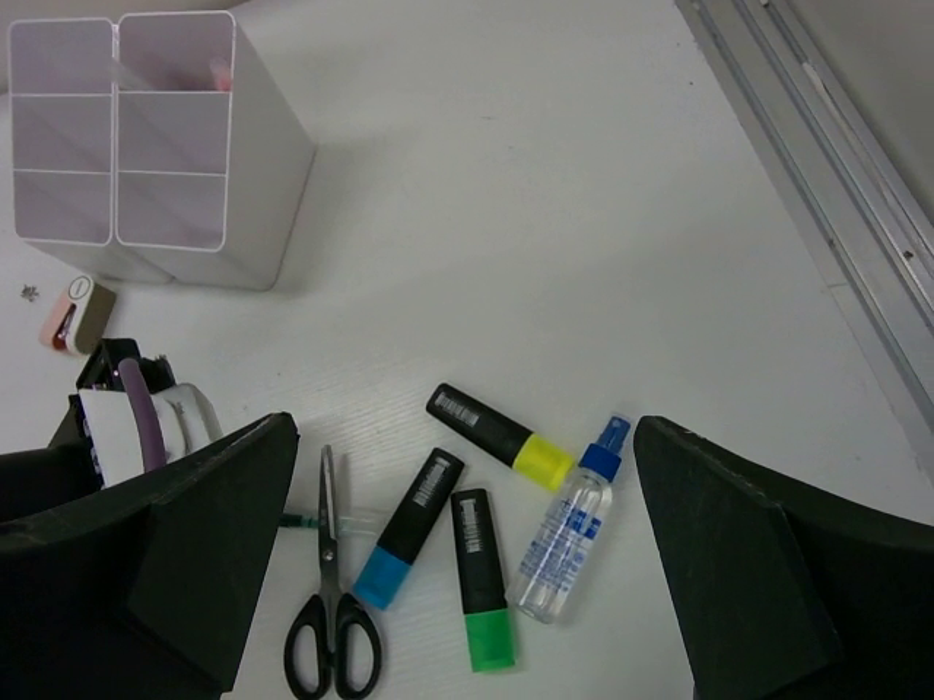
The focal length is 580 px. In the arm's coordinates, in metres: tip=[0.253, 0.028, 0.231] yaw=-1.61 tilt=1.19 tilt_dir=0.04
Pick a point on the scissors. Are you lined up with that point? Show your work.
Scissors: at (332, 611)
Going straight down, the gripper lands at: (535, 494)
Error right in the image ≈ -0.129 m
Error up in the image ≈ -0.071 m
Image right, in the arm's axes = (cos(yaw), sin(yaw)) = (cos(-1.61), sin(-1.61)) = (-0.039, -0.999)
Image up, in the arm's axes = (-sin(yaw), cos(yaw)) = (0.999, -0.039)
Move = error right × image right + error up × image up = -0.129 × (-0.039, -0.999) + (-0.071) × (0.999, -0.039) = (-0.066, 0.132) m
Goal = tip + move = (0.253, 0.028) + (-0.066, 0.132) = (0.187, 0.160) m
Length of the move = √((-0.066)² + 0.132²) = 0.148 m
Lined up (within 0.02 m)? 0.148 ≥ 0.02, so no
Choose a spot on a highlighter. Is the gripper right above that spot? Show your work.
Highlighter: at (520, 448)
Going straight down, the gripper lands at: (535, 494)
Error right in the image ≈ -0.006 m
Error up in the image ≈ 0.027 m
Image right, in the arm's axes = (cos(yaw), sin(yaw)) = (cos(-1.61), sin(-1.61)) = (-0.039, -0.999)
Image up, in the arm's axes = (-sin(yaw), cos(yaw)) = (0.999, -0.039)
Move = error right × image right + error up × image up = -0.006 × (-0.039, -0.999) + 0.027 × (0.999, -0.039) = (0.027, 0.005) m
Goal = tip + move = (0.253, 0.028) + (0.027, 0.005) = (0.280, 0.033) m
Length of the move = √(0.027² + 0.005²) = 0.027 m
Lined up (within 0.02 m)? 0.027 ≥ 0.02, so no
